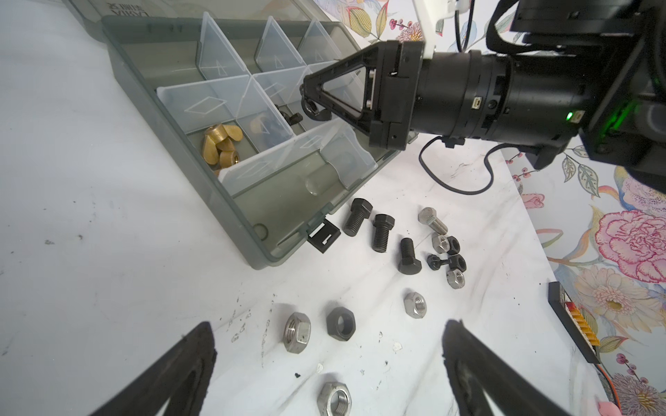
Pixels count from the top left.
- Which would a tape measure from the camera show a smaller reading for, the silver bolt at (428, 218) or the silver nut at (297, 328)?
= the silver nut
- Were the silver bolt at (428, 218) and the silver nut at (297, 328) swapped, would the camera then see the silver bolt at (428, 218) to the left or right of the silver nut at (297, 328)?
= left
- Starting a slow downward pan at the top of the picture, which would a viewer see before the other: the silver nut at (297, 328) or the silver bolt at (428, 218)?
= the silver bolt
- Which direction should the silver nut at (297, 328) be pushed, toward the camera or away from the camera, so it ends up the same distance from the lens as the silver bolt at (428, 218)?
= away from the camera
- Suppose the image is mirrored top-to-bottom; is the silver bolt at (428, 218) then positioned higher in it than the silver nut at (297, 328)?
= no
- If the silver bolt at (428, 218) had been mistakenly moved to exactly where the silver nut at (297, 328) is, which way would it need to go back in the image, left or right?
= right
